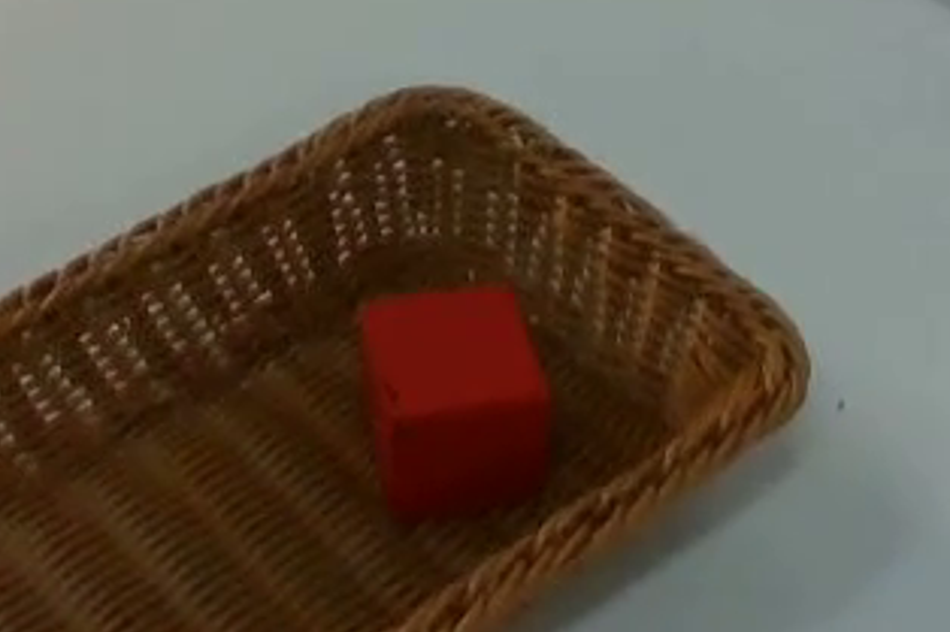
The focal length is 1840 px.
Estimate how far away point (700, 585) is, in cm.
58.1
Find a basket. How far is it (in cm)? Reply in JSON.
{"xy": [80, 563], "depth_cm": 57.0}
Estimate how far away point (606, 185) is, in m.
0.617
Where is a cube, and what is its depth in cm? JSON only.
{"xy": [455, 382], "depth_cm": 54.9}
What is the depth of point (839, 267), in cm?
68.6
